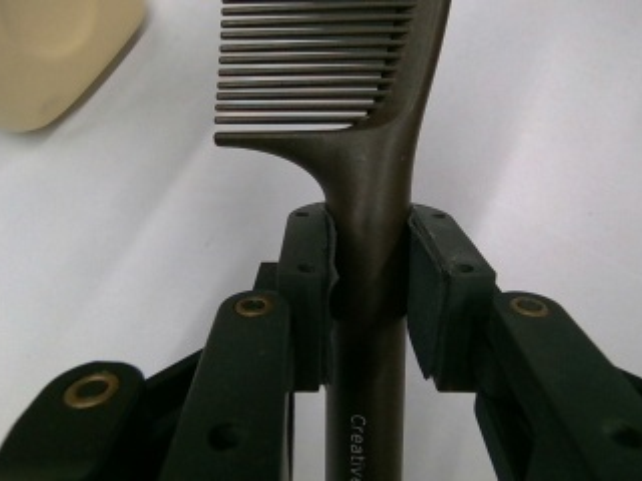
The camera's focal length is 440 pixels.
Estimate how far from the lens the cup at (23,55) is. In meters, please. around 0.140 m
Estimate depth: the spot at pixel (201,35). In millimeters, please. around 183 mm
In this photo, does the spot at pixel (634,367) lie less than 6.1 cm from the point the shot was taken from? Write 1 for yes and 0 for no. 0
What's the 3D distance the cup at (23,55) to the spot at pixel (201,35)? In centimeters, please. around 6.7 cm
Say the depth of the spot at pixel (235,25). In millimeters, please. around 91 mm
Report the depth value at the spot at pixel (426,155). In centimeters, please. around 16.9 cm
